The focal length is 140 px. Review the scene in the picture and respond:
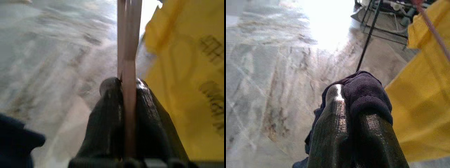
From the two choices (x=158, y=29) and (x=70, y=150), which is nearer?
(x=158, y=29)

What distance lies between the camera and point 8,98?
80.0 cm

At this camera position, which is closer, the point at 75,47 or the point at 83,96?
the point at 83,96

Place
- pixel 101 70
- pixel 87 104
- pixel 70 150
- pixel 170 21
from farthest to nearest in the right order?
1. pixel 101 70
2. pixel 87 104
3. pixel 70 150
4. pixel 170 21

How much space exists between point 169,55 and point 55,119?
2.227 feet

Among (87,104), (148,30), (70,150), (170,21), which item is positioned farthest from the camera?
(87,104)

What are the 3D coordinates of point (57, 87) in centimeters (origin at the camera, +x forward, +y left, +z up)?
(87.0, 33.5, -2.3)

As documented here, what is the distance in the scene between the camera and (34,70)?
2.980 feet

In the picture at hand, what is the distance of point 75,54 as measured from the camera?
104.8cm

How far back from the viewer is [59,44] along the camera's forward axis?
1083 mm

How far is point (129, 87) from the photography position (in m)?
0.070

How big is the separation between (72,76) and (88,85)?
0.422 feet

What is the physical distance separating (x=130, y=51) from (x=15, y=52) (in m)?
1.134

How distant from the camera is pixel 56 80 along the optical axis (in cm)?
89.4

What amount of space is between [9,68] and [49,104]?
369 mm

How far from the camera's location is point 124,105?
2.62 inches

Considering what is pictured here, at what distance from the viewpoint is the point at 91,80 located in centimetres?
93.3

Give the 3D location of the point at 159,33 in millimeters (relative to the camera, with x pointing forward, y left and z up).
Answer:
(326, -108, 115)

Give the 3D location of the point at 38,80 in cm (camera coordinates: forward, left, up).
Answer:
(87.4, 45.1, 1.3)

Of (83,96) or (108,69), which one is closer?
(83,96)

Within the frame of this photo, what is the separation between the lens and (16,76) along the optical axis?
871 millimetres

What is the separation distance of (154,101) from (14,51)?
45.68 inches

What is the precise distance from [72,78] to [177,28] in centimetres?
75.2
